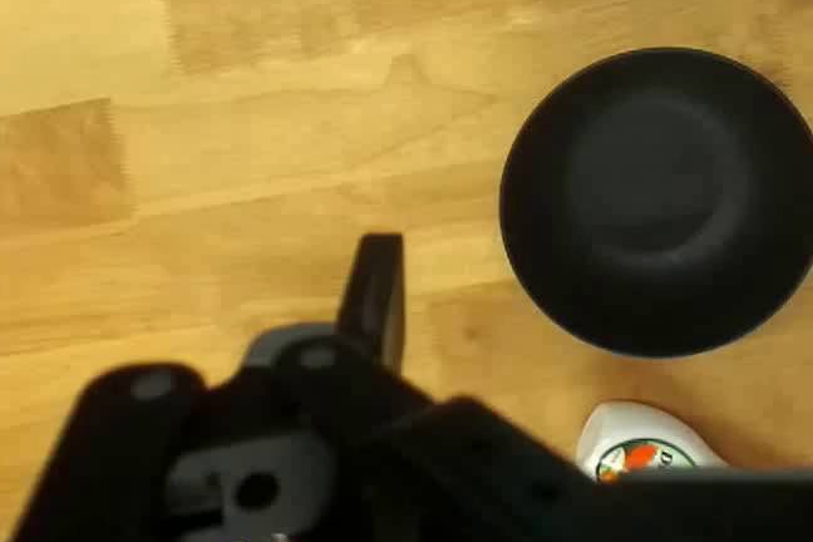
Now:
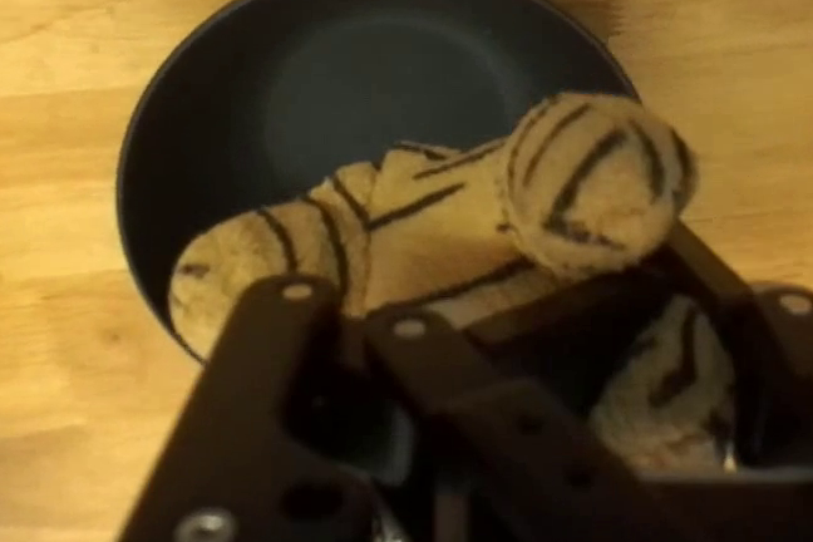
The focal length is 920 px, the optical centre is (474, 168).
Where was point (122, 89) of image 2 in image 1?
[481, 161]
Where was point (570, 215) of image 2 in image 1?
moved
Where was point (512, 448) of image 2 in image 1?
on the gripper
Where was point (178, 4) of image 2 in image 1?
[517, 106]
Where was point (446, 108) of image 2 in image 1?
[681, 159]
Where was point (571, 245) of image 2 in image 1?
moved
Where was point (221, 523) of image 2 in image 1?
on the gripper
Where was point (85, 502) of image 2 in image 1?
hidden
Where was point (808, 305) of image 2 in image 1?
on the gripper
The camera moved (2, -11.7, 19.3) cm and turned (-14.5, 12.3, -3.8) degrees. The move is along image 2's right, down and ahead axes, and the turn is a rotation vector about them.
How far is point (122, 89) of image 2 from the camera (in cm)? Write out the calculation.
In image 1: (481, 161)
Lens distortion: small
Corrected for the turn = (481, 161) rotated by (14.5, -12.3, 3.8) degrees = (285, -87)
Parallax in y = -87 - 89 = -176 px
Pixels from centre = -87 - 168 = -255 px
Depth = (focal length · move down - pixels from centre · move ahead) / parallax = (920 · (-11.7) - (-255) · 19.3) / (-176) = (-10764 - (-4921.5)) / (-176) = -5842.5 / (-176) = 33.2 cm
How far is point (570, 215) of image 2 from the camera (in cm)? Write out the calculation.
In image 1: it moved, so can't triangulate
Depth by eye ≈ 14.2 cm
